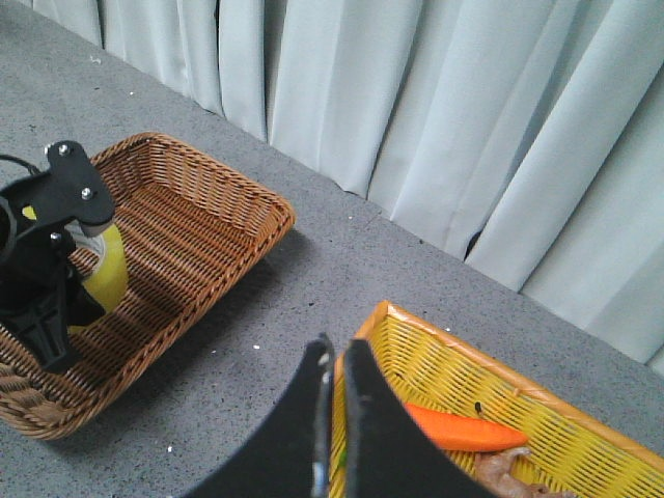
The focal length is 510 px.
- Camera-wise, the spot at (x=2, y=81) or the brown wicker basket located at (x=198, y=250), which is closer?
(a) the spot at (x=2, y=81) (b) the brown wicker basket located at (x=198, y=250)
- (b) the brown wicker basket located at (x=198, y=250)
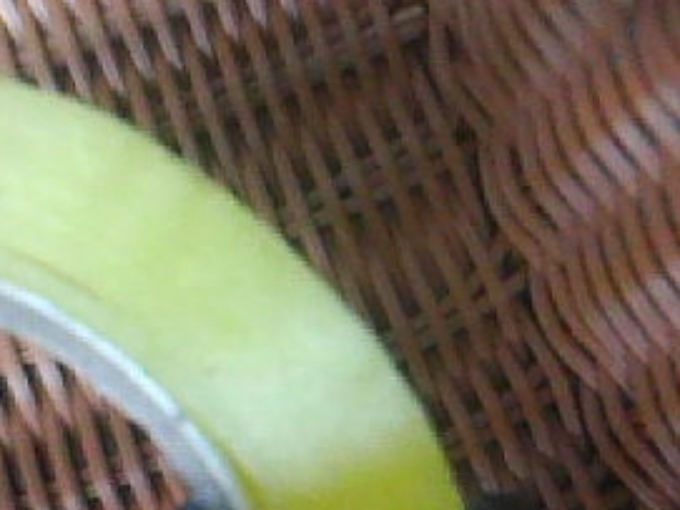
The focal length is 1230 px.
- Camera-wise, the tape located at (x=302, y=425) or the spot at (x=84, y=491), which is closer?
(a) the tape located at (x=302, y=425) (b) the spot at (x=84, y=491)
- (a) the tape located at (x=302, y=425)
